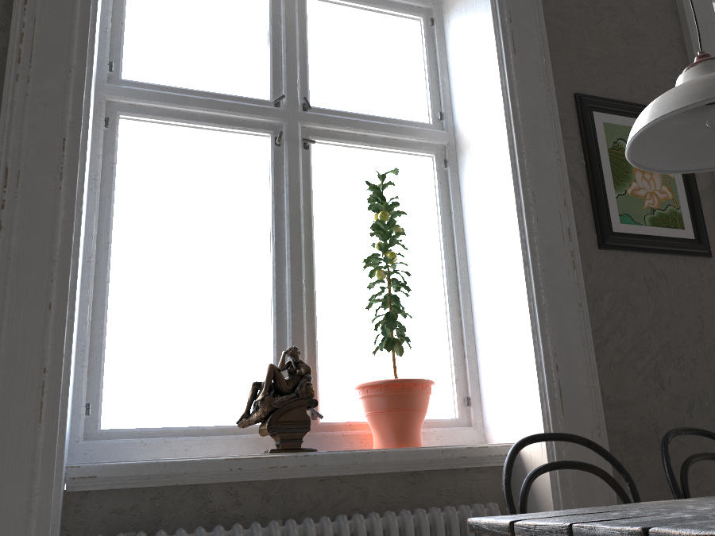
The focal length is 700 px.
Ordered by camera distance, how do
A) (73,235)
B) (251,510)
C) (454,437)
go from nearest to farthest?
(73,235), (251,510), (454,437)

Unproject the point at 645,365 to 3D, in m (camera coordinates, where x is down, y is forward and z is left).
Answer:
(0.33, 2.36, -0.98)

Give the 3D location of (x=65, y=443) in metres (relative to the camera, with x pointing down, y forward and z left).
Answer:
(0.41, 1.70, 0.69)

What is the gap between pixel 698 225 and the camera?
103 inches

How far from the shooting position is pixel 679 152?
1.60 m

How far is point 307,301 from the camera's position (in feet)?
7.99

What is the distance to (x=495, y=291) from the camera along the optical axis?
2.46 metres

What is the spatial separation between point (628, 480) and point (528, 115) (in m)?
1.26

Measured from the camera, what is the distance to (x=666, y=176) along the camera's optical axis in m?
2.65

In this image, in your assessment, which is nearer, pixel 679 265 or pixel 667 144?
pixel 667 144

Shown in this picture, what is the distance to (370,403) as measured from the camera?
222 centimetres

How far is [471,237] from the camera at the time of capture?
2.64m

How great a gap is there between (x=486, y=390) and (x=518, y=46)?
1254 millimetres

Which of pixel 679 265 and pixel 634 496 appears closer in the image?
pixel 634 496

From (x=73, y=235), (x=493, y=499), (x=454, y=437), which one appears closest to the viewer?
(x=73, y=235)

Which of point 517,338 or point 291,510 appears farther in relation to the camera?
point 517,338

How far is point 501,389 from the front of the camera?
2.39m

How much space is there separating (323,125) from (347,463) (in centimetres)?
124

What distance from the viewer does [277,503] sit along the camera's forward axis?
2035mm

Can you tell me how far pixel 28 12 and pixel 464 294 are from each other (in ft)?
5.48

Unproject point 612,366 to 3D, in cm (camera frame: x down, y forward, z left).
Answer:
(33, 231, -85)

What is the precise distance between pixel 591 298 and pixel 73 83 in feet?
5.68

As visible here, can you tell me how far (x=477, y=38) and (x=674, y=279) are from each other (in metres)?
1.17
